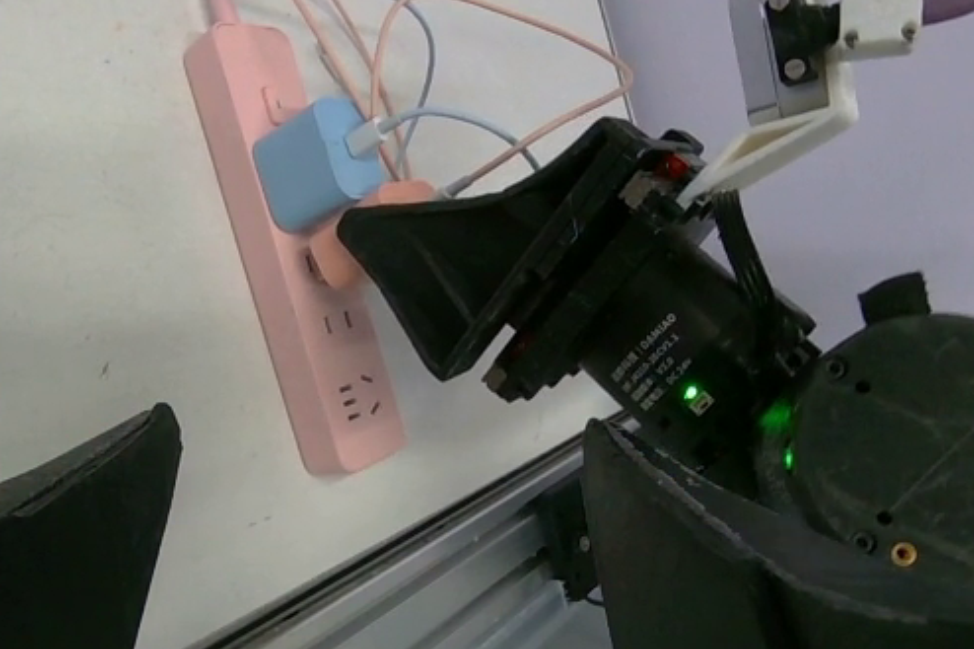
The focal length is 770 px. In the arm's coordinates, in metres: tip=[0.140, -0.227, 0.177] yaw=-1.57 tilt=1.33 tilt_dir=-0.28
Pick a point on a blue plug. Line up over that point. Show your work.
Blue plug: pixel (314, 178)
Spot straight below the gripper: (10, 495)
Error right in the picture ≈ 0.068 m
Error up in the picture ≈ 0.127 m
Picture right, in the arm's axes = (cos(yaw), sin(yaw)) = (cos(-1.57), sin(-1.57)) = (0.001, -1.000)
Picture up, in the arm's axes = (-sin(yaw), cos(yaw)) = (1.000, 0.001)
Move = error right × picture right + error up × picture up = 0.068 × (0.001, -1.000) + 0.127 × (1.000, 0.001) = (0.127, -0.068) m
Goal = tip + move = (0.140, -0.227) + (0.127, -0.068) = (0.267, -0.295) m
Distance to move = √(0.127² + (-0.068)²) = 0.144 m
Already lined up (within 0.02 m)? 0.144 ≥ 0.02, so no
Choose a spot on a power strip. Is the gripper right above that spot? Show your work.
Power strip: pixel (243, 70)
Spot straight below the gripper: (10, 495)
Error right in the picture ≈ 0.050 m
Error up in the picture ≈ 0.182 m
Picture right, in the arm's axes = (cos(yaw), sin(yaw)) = (cos(-1.57), sin(-1.57)) = (0.001, -1.000)
Picture up, in the arm's axes = (-sin(yaw), cos(yaw)) = (1.000, 0.001)
Move = error right × picture right + error up × picture up = 0.050 × (0.001, -1.000) + 0.182 × (1.000, 0.001) = (0.182, -0.050) m
Goal = tip + move = (0.140, -0.227) + (0.182, -0.050) = (0.322, -0.277) m
Distance to move = √(0.182² + (-0.050)²) = 0.189 m
Lined up (within 0.02 m)? 0.189 ≥ 0.02, so no
